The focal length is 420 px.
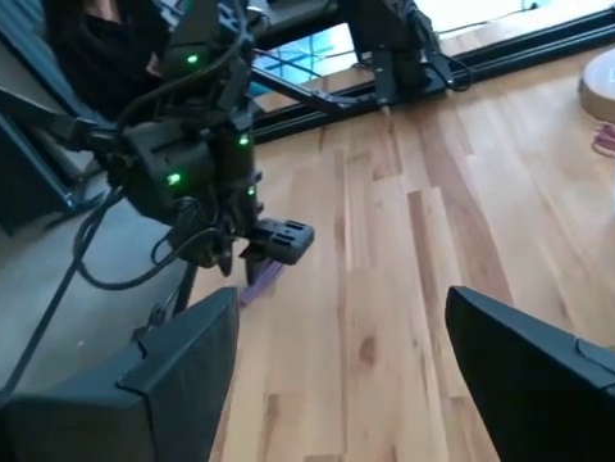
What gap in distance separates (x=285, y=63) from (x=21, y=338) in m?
1.980

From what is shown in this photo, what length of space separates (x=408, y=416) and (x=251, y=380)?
0.176 meters

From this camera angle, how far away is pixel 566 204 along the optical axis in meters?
0.470

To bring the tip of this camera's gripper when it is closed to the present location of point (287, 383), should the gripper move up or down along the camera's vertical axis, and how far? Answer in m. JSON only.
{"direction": "down", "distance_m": 0.145}

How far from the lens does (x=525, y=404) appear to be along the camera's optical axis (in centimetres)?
7.4

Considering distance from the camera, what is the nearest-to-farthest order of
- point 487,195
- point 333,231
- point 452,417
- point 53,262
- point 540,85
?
point 452,417, point 487,195, point 333,231, point 540,85, point 53,262

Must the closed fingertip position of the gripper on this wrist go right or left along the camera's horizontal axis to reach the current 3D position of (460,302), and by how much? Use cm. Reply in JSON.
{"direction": "right", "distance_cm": 2.5}

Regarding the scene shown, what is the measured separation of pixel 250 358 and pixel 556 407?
1.467 ft

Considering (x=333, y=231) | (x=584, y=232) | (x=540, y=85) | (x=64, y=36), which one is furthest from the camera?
(x=64, y=36)

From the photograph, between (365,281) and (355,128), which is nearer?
(365,281)

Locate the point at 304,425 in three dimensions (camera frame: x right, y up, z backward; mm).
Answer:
(-3, -193, -411)

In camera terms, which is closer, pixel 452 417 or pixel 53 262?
pixel 452 417

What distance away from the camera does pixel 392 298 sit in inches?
18.49

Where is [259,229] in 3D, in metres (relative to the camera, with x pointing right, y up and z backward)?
(-0.053, 0.002, -0.456)

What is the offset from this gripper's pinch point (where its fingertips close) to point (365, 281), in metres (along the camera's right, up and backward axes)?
(0.059, -0.042, -0.390)

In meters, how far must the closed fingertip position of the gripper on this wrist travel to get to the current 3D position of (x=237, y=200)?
0.325

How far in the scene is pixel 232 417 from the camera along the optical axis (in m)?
0.443

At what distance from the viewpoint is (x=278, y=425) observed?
0.420 m

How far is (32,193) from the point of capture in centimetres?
264.0

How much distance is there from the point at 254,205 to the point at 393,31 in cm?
36.9

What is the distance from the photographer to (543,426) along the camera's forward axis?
7.0cm

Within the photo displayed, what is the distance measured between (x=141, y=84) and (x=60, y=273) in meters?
1.447

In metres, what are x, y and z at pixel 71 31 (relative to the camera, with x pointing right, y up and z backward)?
(-0.726, 0.611, -1.266)

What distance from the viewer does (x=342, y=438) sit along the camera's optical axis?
15.36 inches

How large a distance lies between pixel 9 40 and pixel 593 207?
2.891 m

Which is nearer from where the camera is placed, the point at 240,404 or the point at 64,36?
the point at 240,404

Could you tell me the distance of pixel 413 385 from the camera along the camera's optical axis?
0.399 metres
